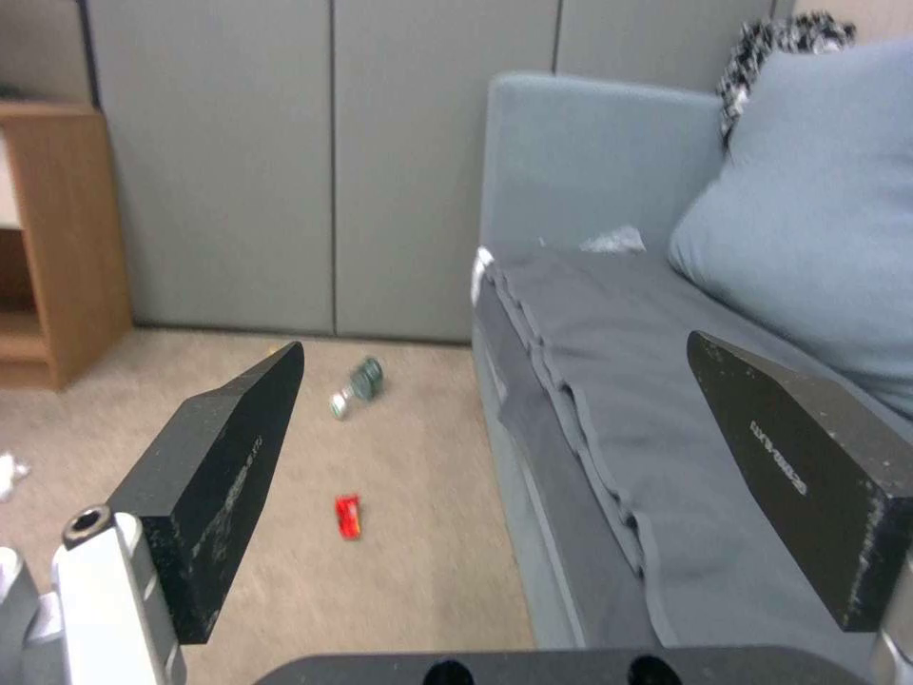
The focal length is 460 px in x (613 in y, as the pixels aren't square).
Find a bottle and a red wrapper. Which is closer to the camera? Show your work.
Bottle: at (366, 381), depth ~ 112.2 cm
Red wrapper: at (347, 505), depth ~ 81.9 cm
Compare the depths: 81.9 < 112.2
Closer: red wrapper
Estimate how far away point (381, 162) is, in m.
1.195
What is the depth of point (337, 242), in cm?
127.4
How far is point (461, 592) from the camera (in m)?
0.711
